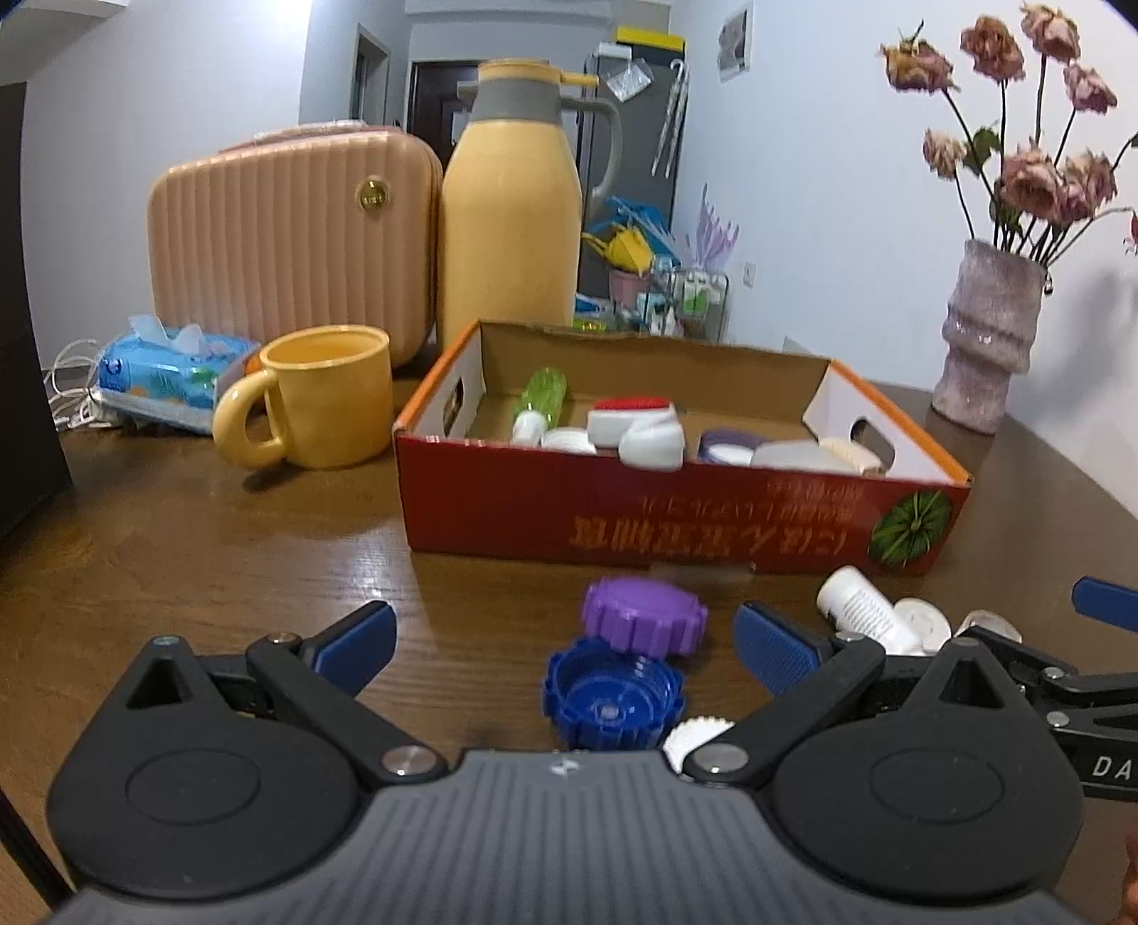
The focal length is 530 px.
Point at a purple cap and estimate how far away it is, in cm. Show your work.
Position in the image: (644, 615)
Endpoints: (583, 602), (705, 632)
Size in pixels = √((705 − 583)² + (632 − 602)²) = 126 px
Physical size ≈ 5.4 cm
Depth = focal length × physical size ÷ size in pixels = 530 × 5.4 ÷ 126 = 22.7 cm
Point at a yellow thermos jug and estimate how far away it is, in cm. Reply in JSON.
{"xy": [509, 207], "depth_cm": 42.0}
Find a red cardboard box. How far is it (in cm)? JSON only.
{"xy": [682, 513], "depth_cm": 25.6}
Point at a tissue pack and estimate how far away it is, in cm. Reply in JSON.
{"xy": [170, 371], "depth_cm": 33.3}
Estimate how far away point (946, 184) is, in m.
0.748
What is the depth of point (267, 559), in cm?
25.6
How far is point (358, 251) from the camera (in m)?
0.417
